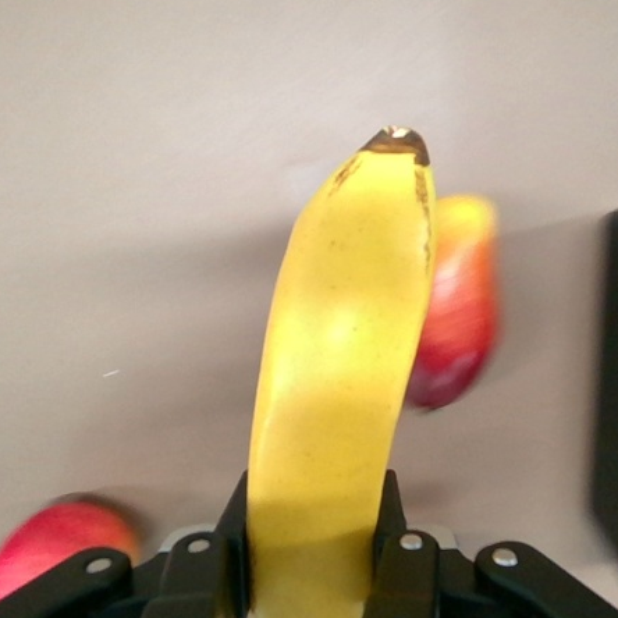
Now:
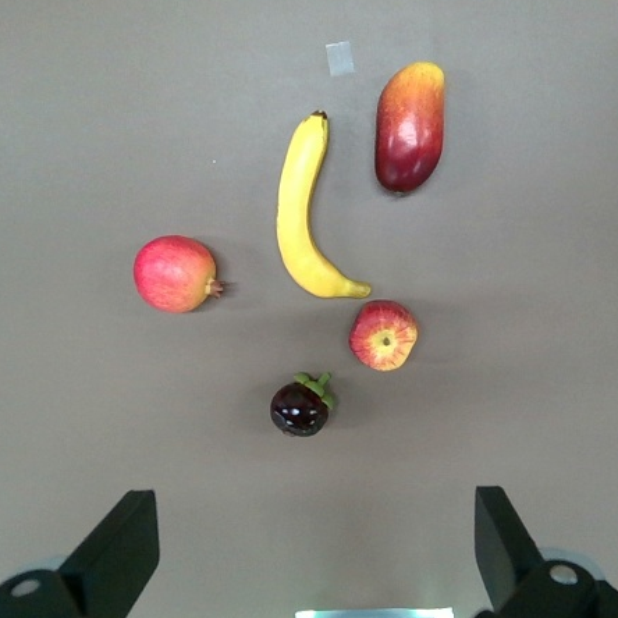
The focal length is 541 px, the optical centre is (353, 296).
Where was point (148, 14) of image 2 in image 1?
out of view
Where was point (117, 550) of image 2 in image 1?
on the gripper
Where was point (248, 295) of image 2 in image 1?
hidden
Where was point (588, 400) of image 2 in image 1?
out of view
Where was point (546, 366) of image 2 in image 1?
out of view
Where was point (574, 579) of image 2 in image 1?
on the gripper
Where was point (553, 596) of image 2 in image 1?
on the gripper
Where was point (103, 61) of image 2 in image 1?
out of view
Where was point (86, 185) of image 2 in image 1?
out of view
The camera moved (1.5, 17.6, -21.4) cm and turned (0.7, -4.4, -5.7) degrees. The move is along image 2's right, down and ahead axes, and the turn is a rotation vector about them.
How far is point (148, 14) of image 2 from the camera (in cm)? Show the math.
Match in image 1: out of view, so can't triangulate
Depth ≈ 52.1 cm
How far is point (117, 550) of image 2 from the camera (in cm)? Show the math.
Match in image 1: it moves with the camera, so can't triangulate
Depth ≈ 12.4 cm
